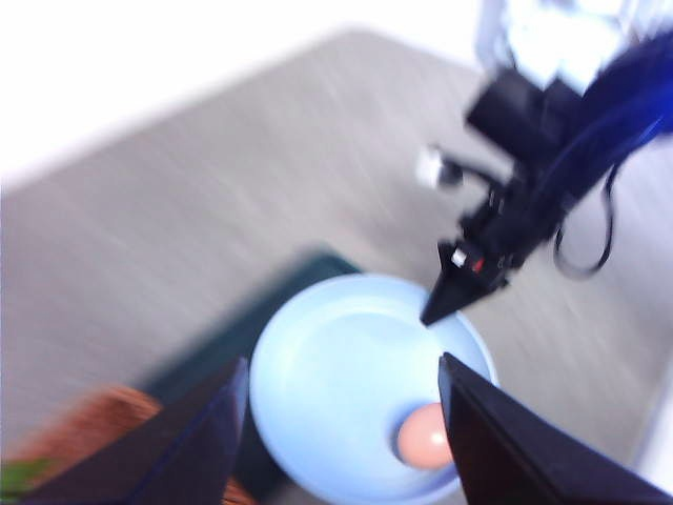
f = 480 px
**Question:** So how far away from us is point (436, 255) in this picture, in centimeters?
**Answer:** 59.2 cm.

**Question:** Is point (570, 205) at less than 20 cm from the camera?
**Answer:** No.

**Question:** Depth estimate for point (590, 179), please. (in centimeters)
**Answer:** 33.1 cm.

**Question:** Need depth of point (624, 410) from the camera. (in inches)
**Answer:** 18.1 in.

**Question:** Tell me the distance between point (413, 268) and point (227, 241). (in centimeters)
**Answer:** 23.2 cm.

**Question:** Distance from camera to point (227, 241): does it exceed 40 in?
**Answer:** No.

